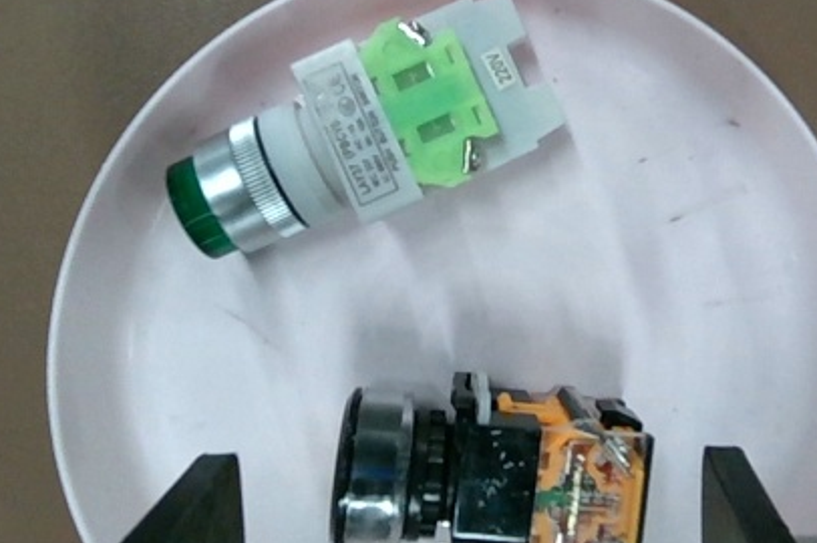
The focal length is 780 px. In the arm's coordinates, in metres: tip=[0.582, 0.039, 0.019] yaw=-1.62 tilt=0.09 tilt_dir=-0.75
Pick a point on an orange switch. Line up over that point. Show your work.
Orange switch: pixel (500, 471)
Going straight down, the gripper lands at: (476, 467)
Error right in the picture ≈ 0.005 m
Error up in the picture ≈ -0.002 m
Picture right, in the arm's axes = (cos(yaw), sin(yaw)) = (cos(-1.62), sin(-1.62)) = (-0.049, -0.999)
Picture up, in the arm's axes = (-sin(yaw), cos(yaw)) = (0.999, -0.049)
Move = error right * picture right + error up * picture up = 0.005 * (-0.049, -0.999) + (-0.002) * (0.999, -0.049) = (-0.002, -0.005) m
Target = tip + move = (0.582, 0.039) + (-0.002, -0.005) = (0.580, 0.034) m
Distance to move = sqrt((-0.002)^2 + (-0.005)^2) = 0.005 m
Already lined up (within 0.02 m)? 0.005 < 0.02, so yes
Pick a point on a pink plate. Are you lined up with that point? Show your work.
Pink plate: pixel (739, 204)
Going straight down, the gripper lands at: (476, 467)
Error right in the picture ≈ 0.066 m
Error up in the picture ≈ 0.052 m
Picture right, in the arm's axes = (cos(yaw), sin(yaw)) = (cos(-1.62), sin(-1.62)) = (-0.049, -0.999)
Picture up, in the arm's axes = (-sin(yaw), cos(yaw)) = (0.999, -0.049)
Move = error right * picture right + error up * picture up = 0.066 * (-0.049, -0.999) + 0.052 * (0.999, -0.049) = (0.049, -0.068) m
Target = tip + move = (0.582, 0.039) + (0.049, -0.068) = (0.631, -0.029) m
Distance to move = sqrt(0.049^2 + (-0.068)^2) = 0.084 m
Lined up (within 0.02 m)? 0.084 >= 0.02, so no
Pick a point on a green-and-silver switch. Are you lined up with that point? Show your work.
Green-and-silver switch: pixel (381, 129)
Going straight down, the gripper lands at: (476, 467)
Error right in the picture ≈ -0.018 m
Error up in the picture ≈ 0.071 m
Picture right, in the arm's axes = (cos(yaw), sin(yaw)) = (cos(-1.62), sin(-1.62)) = (-0.049, -0.999)
Picture up, in the arm's axes = (-sin(yaw), cos(yaw)) = (0.999, -0.049)
Move = error right * picture right + error up * picture up = -0.018 * (-0.049, -0.999) + 0.071 * (0.999, -0.049) = (0.072, 0.015) m
Target = tip + move = (0.582, 0.039) + (0.072, 0.015) = (0.654, 0.054) m
Distance to move = sqrt(0.072^2 + 0.015^2) = 0.074 m
Lined up (within 0.02 m)? 0.074 >= 0.02, so no
